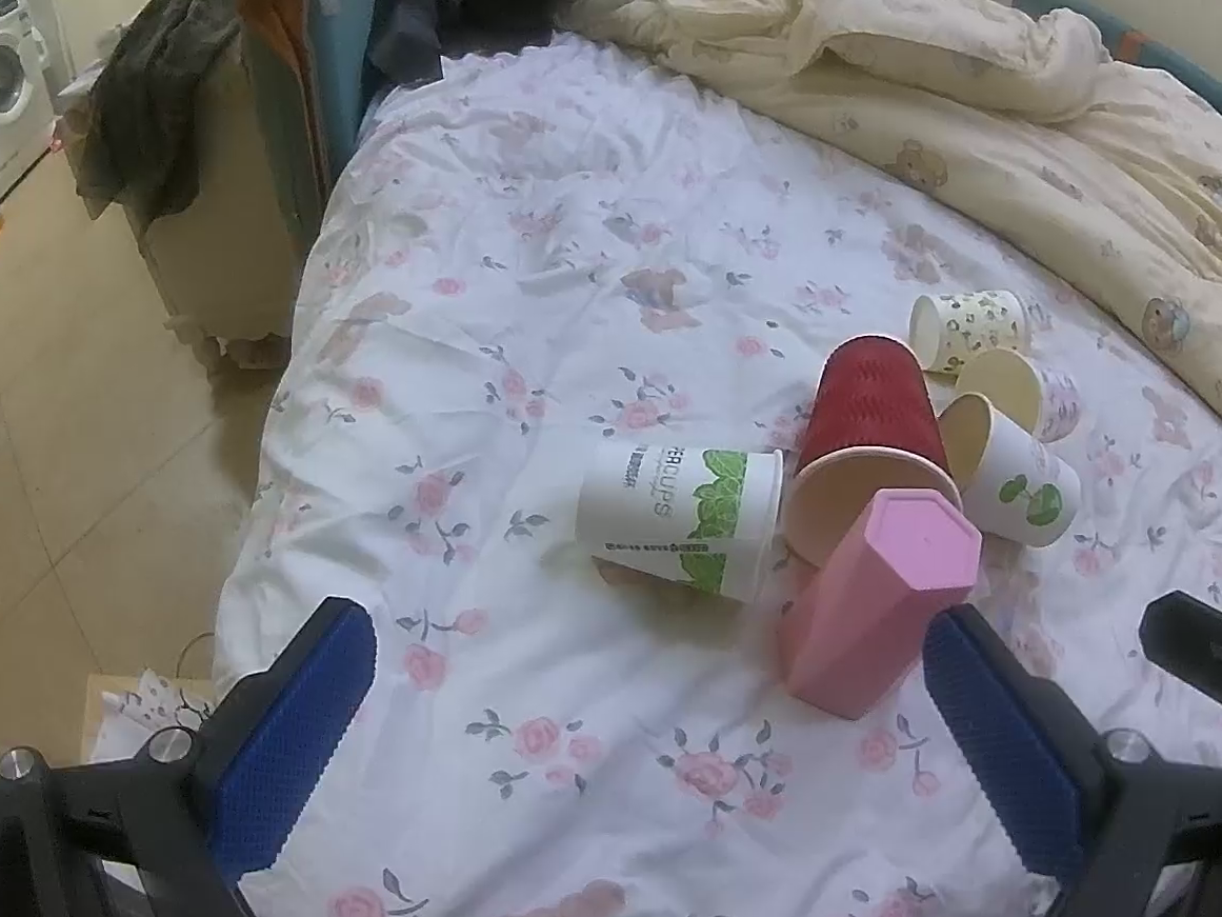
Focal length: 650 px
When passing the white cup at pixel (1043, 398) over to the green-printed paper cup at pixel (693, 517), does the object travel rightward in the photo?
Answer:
No.
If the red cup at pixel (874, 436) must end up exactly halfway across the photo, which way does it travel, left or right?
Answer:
Left.
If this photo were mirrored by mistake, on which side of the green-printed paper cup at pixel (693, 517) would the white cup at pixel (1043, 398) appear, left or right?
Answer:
Left.
